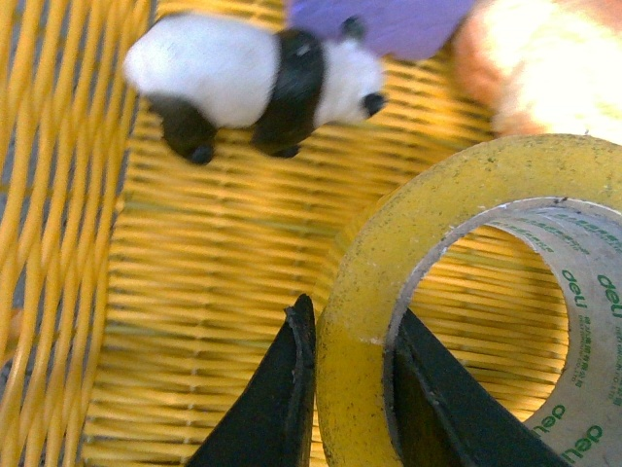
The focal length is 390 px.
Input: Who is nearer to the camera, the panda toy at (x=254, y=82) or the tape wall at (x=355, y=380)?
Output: That would be the tape wall.
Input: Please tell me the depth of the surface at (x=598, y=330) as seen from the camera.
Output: Looks like 12.6 centimetres.
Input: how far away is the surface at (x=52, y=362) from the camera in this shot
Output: 11.7 centimetres.
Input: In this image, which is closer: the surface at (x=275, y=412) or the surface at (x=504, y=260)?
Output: The surface at (x=275, y=412) sits closer.
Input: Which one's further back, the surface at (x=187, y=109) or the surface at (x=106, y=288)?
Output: The surface at (x=106, y=288) is further.
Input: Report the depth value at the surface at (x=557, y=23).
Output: It's about 11.8 centimetres away.
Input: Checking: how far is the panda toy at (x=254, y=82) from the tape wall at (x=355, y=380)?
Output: It comes to 8.2 centimetres.
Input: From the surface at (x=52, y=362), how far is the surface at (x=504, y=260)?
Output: That's roughly 16.7 centimetres.
